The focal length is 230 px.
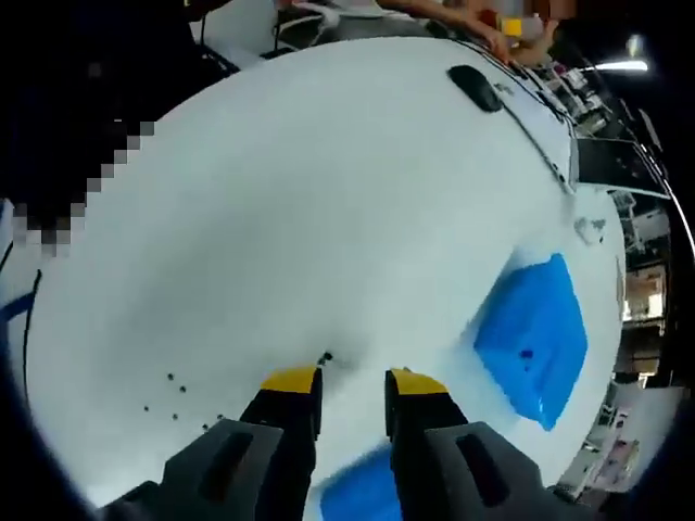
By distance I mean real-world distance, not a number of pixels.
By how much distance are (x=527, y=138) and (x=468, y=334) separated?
1.181 ft

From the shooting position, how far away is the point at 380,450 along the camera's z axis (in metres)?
0.137

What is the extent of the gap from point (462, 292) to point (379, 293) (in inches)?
2.94

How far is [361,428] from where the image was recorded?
138 mm

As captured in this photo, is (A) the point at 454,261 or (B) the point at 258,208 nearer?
(B) the point at 258,208

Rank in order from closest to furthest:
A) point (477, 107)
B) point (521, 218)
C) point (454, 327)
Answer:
point (454, 327), point (521, 218), point (477, 107)

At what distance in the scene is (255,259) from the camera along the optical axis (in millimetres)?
142

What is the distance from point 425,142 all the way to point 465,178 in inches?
2.11

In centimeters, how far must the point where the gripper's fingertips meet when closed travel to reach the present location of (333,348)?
2.9

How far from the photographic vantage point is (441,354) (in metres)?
0.162

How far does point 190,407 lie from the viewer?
0.110 meters

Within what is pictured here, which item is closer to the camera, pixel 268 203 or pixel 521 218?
pixel 268 203

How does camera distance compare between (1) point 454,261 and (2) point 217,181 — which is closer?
(2) point 217,181

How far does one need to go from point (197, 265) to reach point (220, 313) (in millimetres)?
37

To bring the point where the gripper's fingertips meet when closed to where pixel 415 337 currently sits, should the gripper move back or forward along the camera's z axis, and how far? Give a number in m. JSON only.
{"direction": "forward", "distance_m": 0.031}

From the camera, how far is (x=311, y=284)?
0.148 m

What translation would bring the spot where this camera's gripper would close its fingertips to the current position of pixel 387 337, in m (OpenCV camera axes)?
(0.013, -0.003, 0.026)

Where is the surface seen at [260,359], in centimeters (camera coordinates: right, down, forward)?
(-6.1, 6.4, 13.2)

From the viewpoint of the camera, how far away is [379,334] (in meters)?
0.153

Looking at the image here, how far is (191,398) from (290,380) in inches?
4.15

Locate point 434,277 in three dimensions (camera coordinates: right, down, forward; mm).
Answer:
(64, 12, 171)

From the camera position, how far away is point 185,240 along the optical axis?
0.131 metres

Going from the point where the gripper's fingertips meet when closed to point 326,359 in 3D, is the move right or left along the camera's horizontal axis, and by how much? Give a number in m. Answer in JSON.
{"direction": "left", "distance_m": 0.029}

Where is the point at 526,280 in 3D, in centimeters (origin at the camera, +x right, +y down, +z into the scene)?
(16.4, 1.7, 17.1)

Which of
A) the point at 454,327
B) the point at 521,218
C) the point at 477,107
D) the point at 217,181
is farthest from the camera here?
the point at 477,107

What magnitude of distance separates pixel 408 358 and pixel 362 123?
0.665 feet

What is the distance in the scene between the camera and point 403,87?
0.208 m
